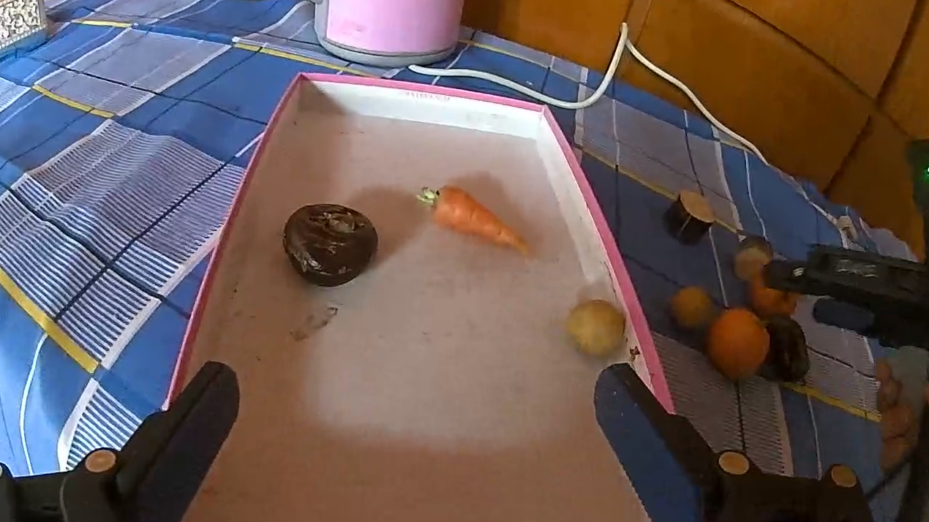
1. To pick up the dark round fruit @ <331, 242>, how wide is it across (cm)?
4.3 centimeters.
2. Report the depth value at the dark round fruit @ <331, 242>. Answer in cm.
19.7 centimeters.
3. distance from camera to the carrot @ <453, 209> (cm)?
23.7 centimeters.
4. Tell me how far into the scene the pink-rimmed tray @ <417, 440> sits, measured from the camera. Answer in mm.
161 millimeters.
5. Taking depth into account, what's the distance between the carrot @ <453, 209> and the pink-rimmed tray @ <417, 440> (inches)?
4.8 inches.
